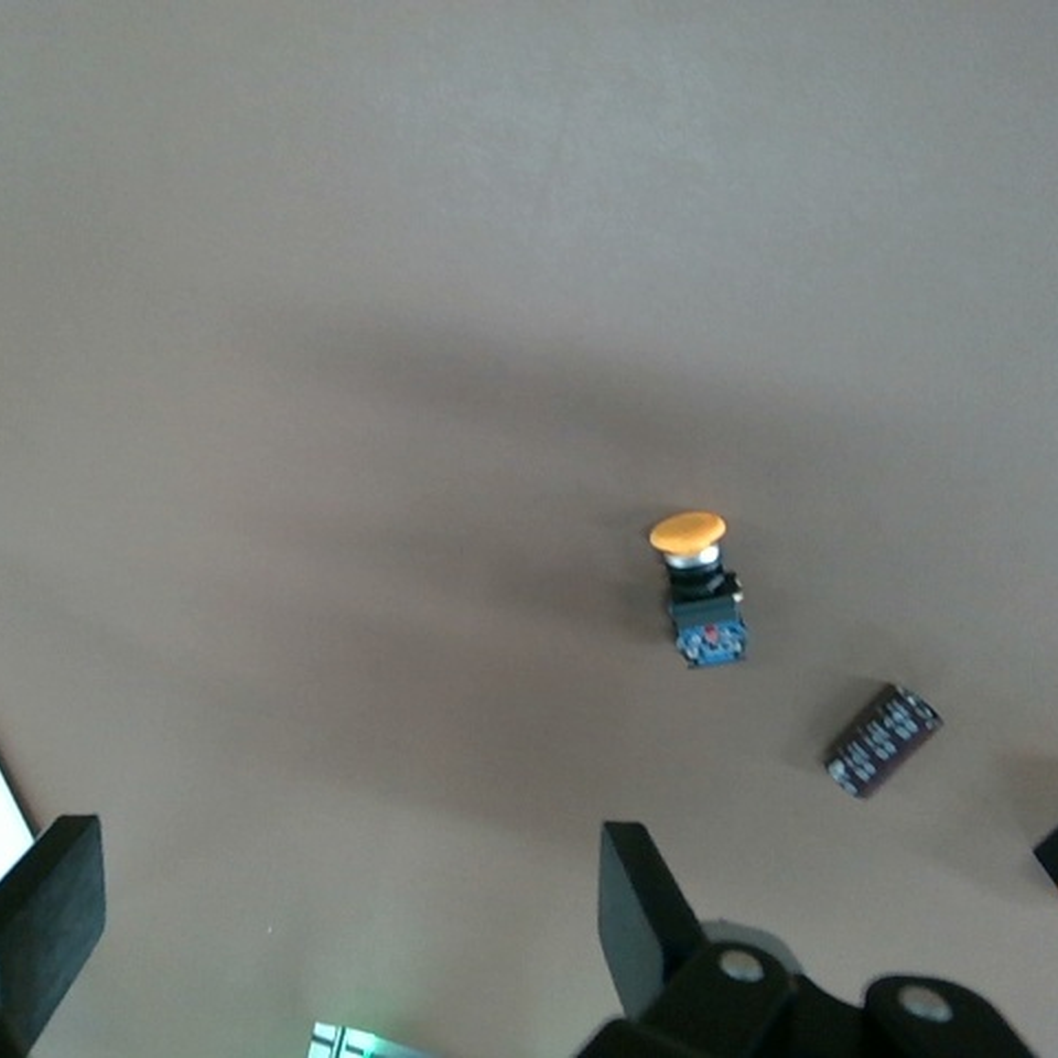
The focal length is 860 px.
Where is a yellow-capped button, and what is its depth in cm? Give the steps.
Pixel: (686, 534)
Edge pixels: (653, 545), (724, 522)
Span in the image = sqrt((724 - 653)**2 + (545 - 522)**2) = 75 px
Physical span ~ 3.8 cm
Depth = focal length * physical span / span in the image = 860 * 3.8 / 75 = 43.6 cm
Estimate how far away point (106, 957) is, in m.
0.67
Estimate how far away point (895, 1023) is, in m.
0.09
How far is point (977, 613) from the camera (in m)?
0.45
